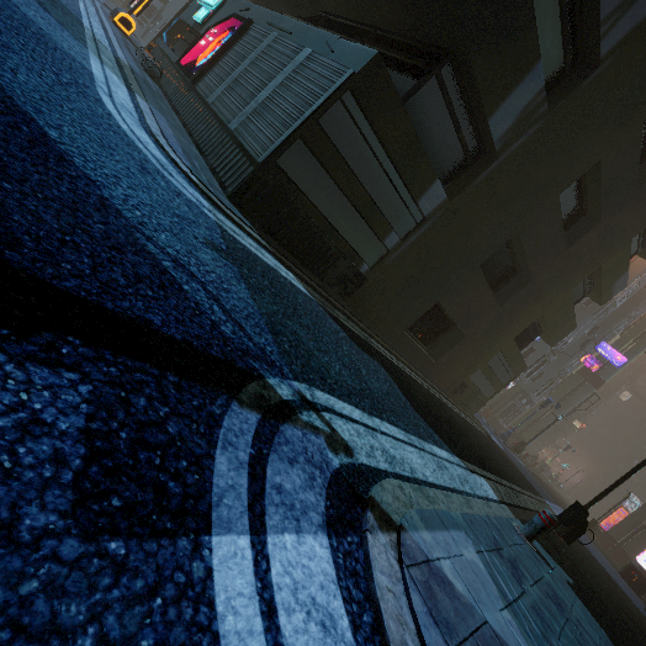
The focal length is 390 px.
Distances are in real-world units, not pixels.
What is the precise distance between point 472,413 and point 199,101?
17.4 meters

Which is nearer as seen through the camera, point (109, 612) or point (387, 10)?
point (109, 612)

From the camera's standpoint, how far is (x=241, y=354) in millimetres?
2772

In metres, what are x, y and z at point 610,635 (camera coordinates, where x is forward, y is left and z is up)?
(5.93, -4.35, -4.69)

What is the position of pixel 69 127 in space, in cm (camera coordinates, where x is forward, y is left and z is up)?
(331, 208, 162)

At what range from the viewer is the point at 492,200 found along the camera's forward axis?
9.82 meters

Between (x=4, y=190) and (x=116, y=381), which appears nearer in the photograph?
(x=116, y=381)

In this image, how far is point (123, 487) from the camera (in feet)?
4.36

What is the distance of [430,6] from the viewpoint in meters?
6.80

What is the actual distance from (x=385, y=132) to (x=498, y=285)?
871 cm

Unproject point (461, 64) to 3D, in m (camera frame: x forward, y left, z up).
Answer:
(7.35, -2.73, 5.07)

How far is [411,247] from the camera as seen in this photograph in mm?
9663

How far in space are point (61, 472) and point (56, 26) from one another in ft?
24.9

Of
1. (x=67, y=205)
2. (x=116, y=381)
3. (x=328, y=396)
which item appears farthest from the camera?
(x=328, y=396)

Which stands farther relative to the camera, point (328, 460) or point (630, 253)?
point (630, 253)

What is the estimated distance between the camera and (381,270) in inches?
385

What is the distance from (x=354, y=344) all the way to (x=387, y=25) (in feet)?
24.4

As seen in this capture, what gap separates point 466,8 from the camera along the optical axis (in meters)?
6.35

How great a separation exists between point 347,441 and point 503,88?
8.17 metres

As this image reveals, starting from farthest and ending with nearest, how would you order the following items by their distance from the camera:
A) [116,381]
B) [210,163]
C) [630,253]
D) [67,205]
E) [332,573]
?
[630,253] > [210,163] > [67,205] > [332,573] > [116,381]

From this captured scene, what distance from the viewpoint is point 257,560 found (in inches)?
61.0

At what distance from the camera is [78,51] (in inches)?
236

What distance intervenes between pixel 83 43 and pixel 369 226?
240 inches
